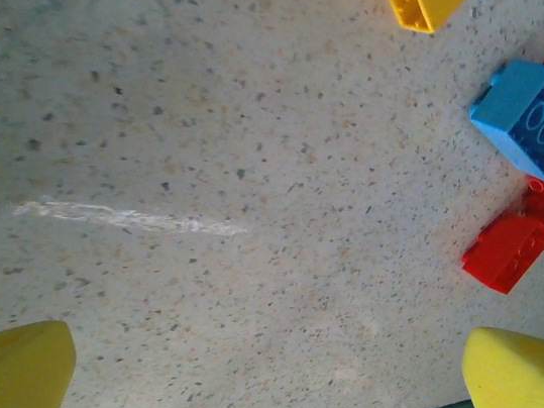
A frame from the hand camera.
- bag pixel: not in view
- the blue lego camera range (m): 0.178
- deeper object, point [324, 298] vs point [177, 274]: point [324, 298]
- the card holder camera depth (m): no card holder visible
